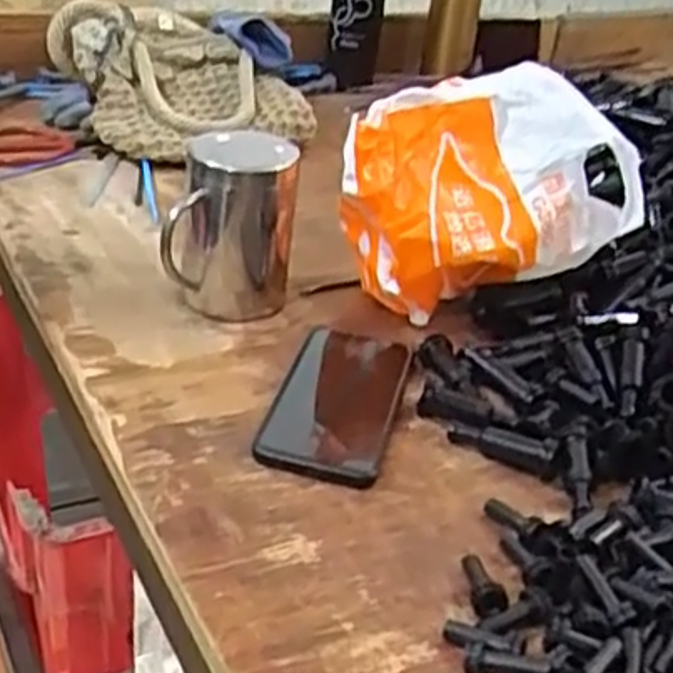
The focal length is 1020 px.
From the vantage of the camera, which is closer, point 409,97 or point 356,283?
point 409,97

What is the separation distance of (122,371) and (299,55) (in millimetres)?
658

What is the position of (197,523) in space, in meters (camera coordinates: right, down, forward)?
(-0.073, 0.099, 0.539)

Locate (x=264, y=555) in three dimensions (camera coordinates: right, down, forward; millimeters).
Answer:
(-37, 113, 527)

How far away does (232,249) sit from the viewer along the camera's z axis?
73.6cm

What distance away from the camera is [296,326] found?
73.8cm

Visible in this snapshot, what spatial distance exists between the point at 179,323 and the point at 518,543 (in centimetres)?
28.9

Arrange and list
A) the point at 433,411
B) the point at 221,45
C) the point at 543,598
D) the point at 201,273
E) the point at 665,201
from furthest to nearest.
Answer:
the point at 221,45 > the point at 665,201 > the point at 201,273 > the point at 433,411 > the point at 543,598

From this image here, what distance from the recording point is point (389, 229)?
68.7 cm

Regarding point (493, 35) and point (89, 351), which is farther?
point (493, 35)

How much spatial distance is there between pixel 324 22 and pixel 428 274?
1.962 feet

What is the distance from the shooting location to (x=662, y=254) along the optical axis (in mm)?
782

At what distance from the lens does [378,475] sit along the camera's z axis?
0.592m

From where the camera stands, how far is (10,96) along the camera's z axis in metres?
1.058

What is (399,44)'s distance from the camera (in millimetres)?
1303

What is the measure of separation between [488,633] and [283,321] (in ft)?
1.023

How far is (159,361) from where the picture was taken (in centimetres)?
67.2

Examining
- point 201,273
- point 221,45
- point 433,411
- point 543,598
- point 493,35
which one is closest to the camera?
point 543,598

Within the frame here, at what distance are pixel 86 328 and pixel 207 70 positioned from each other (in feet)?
1.488

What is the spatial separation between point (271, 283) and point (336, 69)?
51.1cm

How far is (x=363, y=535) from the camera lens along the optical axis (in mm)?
553

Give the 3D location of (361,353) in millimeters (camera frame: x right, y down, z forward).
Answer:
(19, 13, 774)

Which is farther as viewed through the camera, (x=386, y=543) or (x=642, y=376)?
(x=642, y=376)
